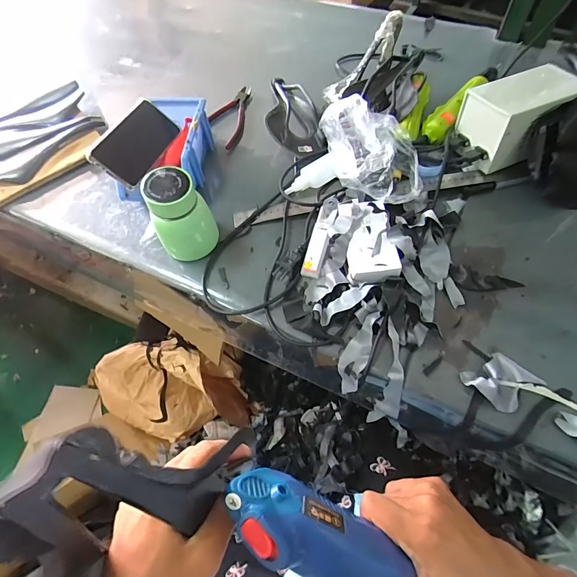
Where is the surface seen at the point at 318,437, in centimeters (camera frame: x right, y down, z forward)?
(5.2, 26.1, 63.7)

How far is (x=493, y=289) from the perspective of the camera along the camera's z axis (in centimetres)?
49.0

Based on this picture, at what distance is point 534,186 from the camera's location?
1.711 ft

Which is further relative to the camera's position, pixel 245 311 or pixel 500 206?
pixel 500 206

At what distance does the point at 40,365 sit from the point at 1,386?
0.474 feet

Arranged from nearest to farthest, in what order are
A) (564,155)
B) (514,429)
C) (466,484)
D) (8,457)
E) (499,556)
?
(499,556)
(514,429)
(564,155)
(466,484)
(8,457)

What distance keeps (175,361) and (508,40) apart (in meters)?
1.04

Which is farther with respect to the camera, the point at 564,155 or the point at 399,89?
the point at 399,89

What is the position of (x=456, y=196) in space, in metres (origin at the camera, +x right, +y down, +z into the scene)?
(0.266, -0.146, 0.574)

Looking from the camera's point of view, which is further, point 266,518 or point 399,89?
point 399,89

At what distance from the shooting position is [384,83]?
0.65m

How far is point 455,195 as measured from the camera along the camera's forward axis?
1.885 feet

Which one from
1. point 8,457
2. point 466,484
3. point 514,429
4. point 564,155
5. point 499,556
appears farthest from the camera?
point 8,457

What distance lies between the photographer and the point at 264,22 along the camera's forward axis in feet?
2.82

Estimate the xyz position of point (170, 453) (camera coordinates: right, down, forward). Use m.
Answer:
(-0.381, 0.535, 1.172)

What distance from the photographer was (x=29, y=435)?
4.125 feet

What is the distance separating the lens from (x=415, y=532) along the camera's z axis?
24.0cm

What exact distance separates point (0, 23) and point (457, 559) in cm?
150.7

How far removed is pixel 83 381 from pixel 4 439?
301 mm

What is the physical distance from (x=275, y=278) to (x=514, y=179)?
387mm

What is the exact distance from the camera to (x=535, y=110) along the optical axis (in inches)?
19.06

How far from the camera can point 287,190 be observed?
1.905 ft

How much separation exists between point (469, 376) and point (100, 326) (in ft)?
4.58
